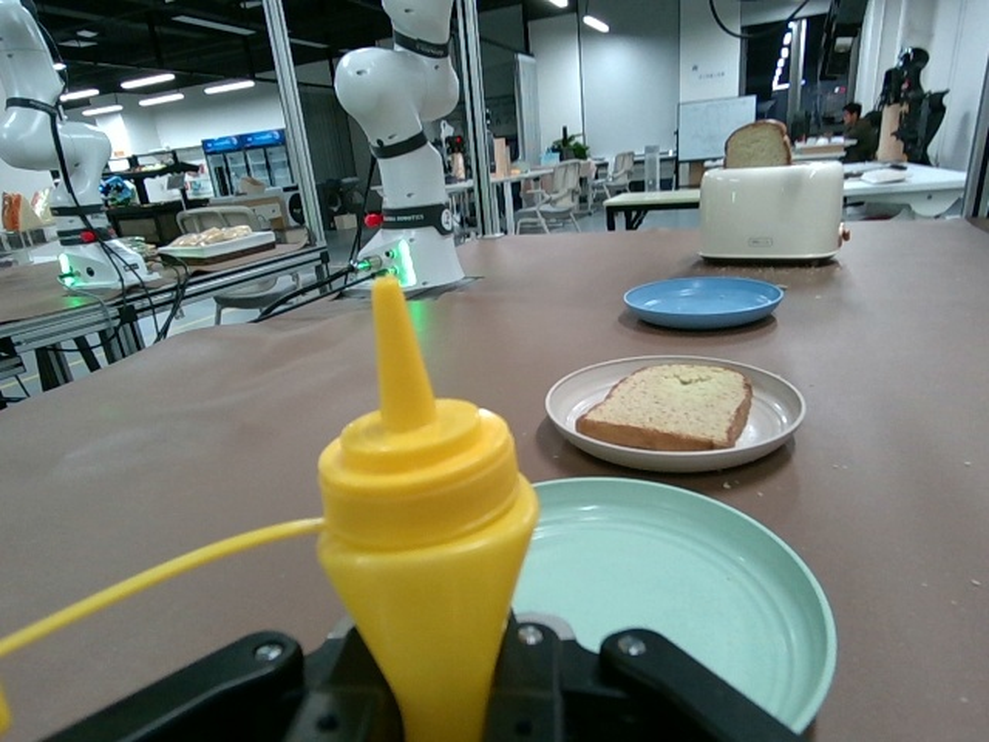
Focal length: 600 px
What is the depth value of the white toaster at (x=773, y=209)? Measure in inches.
That's 39.6 inches.
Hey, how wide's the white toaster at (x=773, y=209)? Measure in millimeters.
About 154 millimeters.
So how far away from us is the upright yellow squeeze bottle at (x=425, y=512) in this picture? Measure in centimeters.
The camera is 10.1 centimeters from the upright yellow squeeze bottle at (x=425, y=512).
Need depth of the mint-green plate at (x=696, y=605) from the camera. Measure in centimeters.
Maybe 28.8 centimeters.
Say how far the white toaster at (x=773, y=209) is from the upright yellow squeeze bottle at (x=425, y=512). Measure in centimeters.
Roughly 106.7 centimeters in a straight line.
